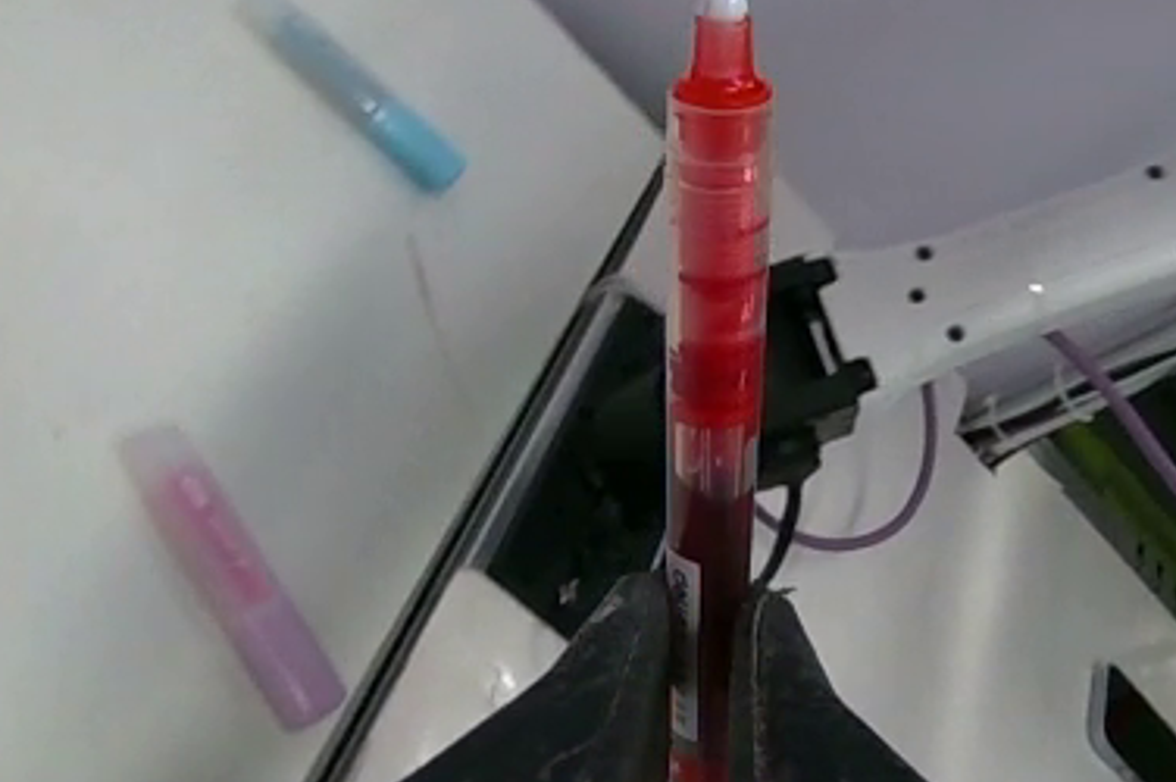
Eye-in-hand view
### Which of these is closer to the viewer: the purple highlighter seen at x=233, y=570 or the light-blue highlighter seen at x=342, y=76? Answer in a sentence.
Between the purple highlighter seen at x=233, y=570 and the light-blue highlighter seen at x=342, y=76, the one more in the foreground is the purple highlighter.

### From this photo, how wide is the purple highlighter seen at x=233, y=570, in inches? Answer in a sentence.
The true width of the purple highlighter seen at x=233, y=570 is 1.0 in.

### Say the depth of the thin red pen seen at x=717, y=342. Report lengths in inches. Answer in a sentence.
From the viewpoint of this photo, the thin red pen seen at x=717, y=342 is 4.7 in away.

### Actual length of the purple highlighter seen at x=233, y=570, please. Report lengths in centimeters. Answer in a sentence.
The overall length of the purple highlighter seen at x=233, y=570 works out to 11.9 cm.

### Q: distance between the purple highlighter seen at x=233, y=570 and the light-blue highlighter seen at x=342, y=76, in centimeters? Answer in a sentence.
Measured in 3D, the distance from the purple highlighter seen at x=233, y=570 to the light-blue highlighter seen at x=342, y=76 is 25.0 cm.

